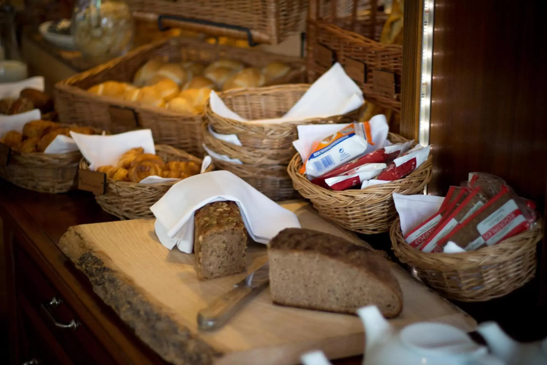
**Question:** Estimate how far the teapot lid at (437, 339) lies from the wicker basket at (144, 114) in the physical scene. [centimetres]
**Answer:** 79.7 centimetres

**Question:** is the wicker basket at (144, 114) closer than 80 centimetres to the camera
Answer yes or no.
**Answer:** No

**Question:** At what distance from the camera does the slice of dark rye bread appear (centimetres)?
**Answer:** 100.2 centimetres

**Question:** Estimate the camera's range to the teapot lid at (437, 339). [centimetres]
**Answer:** 87.6 centimetres

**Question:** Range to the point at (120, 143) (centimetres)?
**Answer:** 141.8 centimetres

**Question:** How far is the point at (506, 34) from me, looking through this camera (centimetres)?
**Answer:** 106.3 centimetres

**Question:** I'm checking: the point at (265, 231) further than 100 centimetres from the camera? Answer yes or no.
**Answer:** Yes

